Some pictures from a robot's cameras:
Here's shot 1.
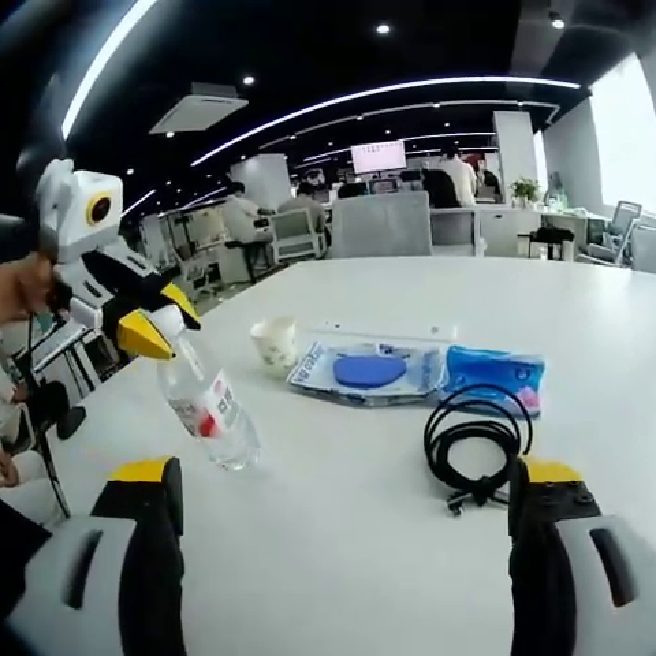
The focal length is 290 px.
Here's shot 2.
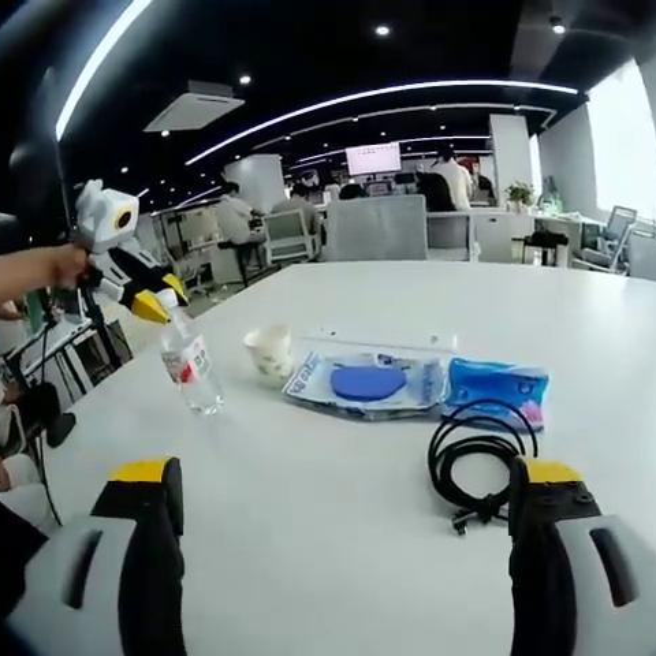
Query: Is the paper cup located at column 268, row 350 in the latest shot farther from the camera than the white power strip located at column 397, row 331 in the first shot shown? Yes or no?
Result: No
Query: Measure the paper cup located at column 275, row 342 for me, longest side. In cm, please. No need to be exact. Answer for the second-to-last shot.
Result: 10 cm
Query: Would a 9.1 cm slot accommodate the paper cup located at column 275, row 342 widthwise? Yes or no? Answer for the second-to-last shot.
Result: Yes
